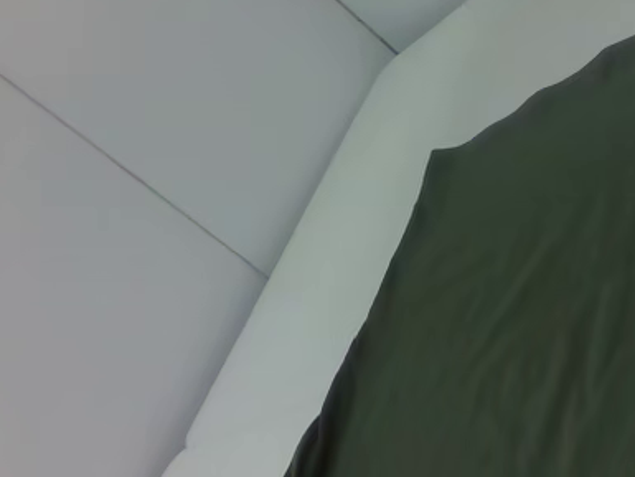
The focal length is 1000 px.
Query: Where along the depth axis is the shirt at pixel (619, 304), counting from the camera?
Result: 53.1 cm
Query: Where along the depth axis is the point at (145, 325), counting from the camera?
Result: 106.0 cm
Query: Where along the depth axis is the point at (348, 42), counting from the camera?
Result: 130.0 cm
